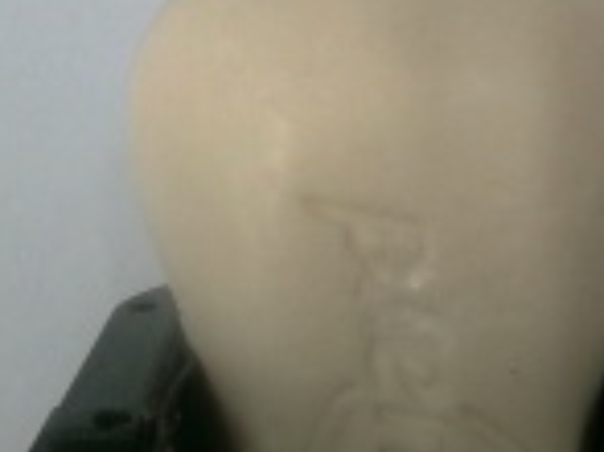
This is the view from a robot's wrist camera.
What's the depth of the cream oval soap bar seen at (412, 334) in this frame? around 6.3 cm
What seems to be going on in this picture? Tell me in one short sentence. A gripper camera seems to be very close to a smooth object, perhaps to pick it up or place it.
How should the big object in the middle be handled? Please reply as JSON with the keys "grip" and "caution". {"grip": "hold it gently but securely by its sides", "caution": "its smooth surface could be slippery, so avoid squeezing too hard"}
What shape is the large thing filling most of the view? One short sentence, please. It has a rounded outline with curved edges, though only part of it is in view.
